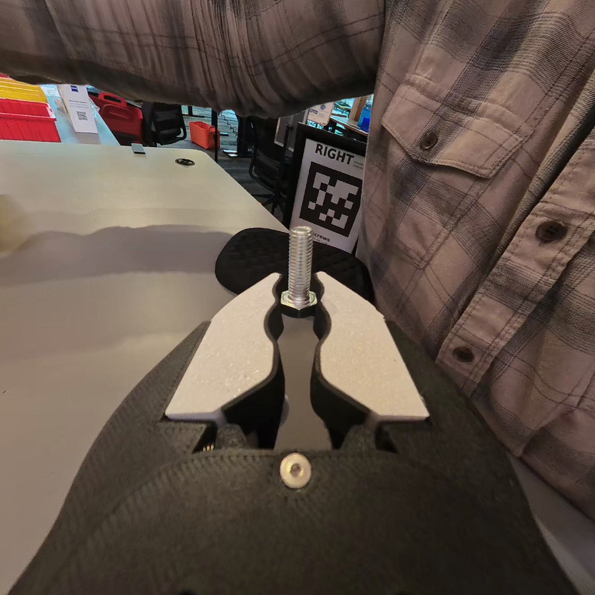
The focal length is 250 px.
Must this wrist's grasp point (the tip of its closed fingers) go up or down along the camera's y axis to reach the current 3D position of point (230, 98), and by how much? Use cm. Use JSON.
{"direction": "up", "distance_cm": 20.3}

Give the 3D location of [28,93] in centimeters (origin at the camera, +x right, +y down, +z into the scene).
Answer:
(-147.3, -111.7, 136.5)

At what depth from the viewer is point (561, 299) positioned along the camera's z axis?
147 millimetres

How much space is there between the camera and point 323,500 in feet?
0.15

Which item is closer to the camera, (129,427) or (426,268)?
(129,427)

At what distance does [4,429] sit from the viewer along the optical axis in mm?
144

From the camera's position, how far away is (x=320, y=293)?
0.11m

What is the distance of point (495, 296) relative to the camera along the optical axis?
174mm

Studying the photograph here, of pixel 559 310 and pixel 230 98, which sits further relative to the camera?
pixel 230 98

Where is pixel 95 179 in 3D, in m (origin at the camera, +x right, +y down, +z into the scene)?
(-0.295, -0.172, 0.365)

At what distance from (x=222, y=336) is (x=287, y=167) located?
8.139 ft

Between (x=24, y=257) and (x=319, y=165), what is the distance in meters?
0.56

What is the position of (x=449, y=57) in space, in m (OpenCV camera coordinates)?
(0.114, -0.180, 0.188)

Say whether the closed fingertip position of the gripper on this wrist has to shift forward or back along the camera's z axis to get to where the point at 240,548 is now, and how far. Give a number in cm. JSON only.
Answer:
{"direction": "back", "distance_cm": 10.3}

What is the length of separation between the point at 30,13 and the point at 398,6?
28.8 cm

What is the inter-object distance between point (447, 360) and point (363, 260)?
0.565 feet

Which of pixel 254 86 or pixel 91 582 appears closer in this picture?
pixel 91 582

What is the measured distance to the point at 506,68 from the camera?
0.545 feet

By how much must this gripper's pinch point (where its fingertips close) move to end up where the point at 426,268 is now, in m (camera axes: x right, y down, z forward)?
(0.114, -0.015, 0.079)

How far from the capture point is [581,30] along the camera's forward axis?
0.14 meters

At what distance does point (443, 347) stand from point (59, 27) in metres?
0.40

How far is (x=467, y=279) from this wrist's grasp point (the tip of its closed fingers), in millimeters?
142

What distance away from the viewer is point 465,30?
7.05 inches

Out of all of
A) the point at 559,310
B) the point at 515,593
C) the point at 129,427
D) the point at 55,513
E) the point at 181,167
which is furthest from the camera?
the point at 181,167

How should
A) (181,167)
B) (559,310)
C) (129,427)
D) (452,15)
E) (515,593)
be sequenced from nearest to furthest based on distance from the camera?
(515,593), (129,427), (559,310), (452,15), (181,167)

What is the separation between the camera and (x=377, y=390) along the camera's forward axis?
68 mm

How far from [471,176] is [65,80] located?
0.37 metres
